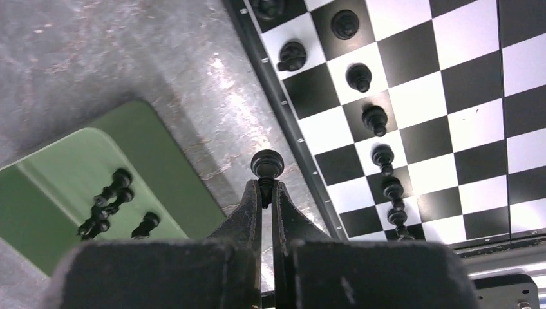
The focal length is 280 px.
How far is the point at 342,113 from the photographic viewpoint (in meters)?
0.19

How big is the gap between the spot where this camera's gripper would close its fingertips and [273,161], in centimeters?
1.7

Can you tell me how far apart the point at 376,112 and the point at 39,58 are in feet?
0.86

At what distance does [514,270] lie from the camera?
0.28 m

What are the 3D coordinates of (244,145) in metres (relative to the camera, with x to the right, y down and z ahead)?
(-0.023, -0.008, 0.237)

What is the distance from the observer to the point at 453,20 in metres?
0.16

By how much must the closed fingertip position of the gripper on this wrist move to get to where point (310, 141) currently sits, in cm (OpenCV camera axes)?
(3.1, -2.7, 5.9)

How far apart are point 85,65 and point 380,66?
22.1cm

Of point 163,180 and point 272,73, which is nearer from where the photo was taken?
point 272,73

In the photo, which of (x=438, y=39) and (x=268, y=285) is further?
(x=438, y=39)

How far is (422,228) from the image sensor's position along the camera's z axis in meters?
0.24

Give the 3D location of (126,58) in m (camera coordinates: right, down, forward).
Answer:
(-0.111, -0.074, 0.211)

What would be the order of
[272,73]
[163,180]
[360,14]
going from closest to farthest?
[360,14] → [272,73] → [163,180]

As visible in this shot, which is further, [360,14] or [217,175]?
[217,175]

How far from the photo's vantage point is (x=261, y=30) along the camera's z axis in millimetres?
173

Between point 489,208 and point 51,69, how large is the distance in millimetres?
371

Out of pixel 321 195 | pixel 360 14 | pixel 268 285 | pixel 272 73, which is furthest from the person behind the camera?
pixel 321 195

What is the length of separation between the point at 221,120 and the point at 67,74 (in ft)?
0.43

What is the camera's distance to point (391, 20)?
0.527 feet

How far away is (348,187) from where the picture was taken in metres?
0.23

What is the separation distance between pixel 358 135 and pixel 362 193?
0.05 meters

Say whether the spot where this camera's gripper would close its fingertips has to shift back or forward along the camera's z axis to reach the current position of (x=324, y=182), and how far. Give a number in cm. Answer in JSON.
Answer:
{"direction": "forward", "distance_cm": 7.7}

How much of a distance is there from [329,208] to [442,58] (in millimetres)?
138

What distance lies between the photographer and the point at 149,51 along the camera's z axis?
0.674 feet

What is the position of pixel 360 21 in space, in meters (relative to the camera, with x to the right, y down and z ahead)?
(0.053, -0.079, 0.163)

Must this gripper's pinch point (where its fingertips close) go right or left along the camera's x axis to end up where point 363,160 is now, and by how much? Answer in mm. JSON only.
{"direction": "right", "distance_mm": 72}

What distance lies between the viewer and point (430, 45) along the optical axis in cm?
16.4
